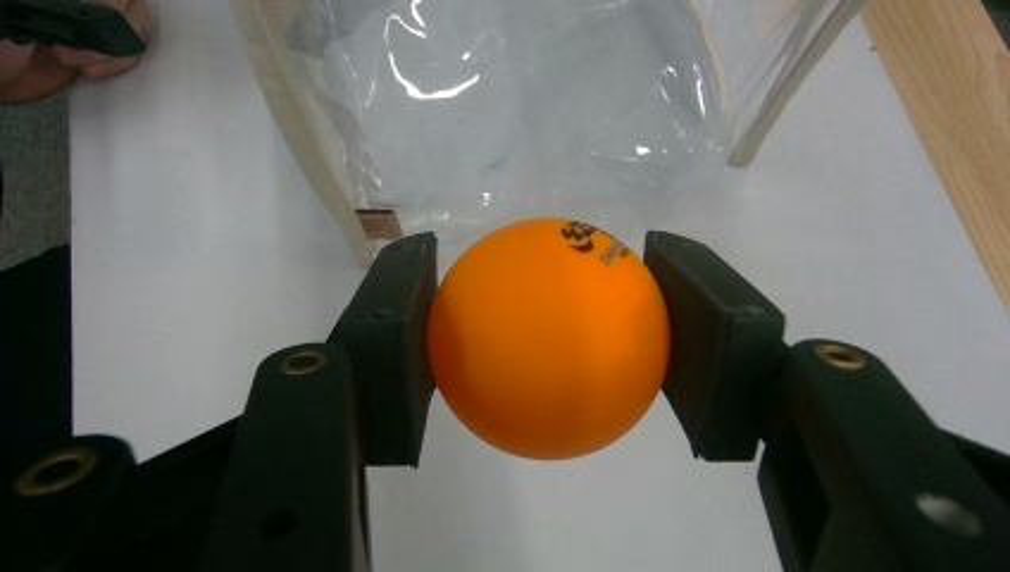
(1) Placing cropped thumbnails of the small tag at 379,222 and the orange ball side by side in their original left-to-right order, which would be at the left end, the small tag at 379,222 or the orange ball?
Solution: The small tag
(2) In a mirror-image copy of the picture, is the small tag at 379,222 farther right than the orange ball?
Solution: Yes
(3) Consider two claims. First: the orange ball is farther from the lens than the small tag at 379,222. Second: the small tag at 379,222 is farther from the lens than the orange ball. Which one is wrong, the second claim or the first claim?
Solution: The first claim
(4) Reading the picture as a north-up map, is the orange ball further north than the small tag at 379,222?
Solution: No
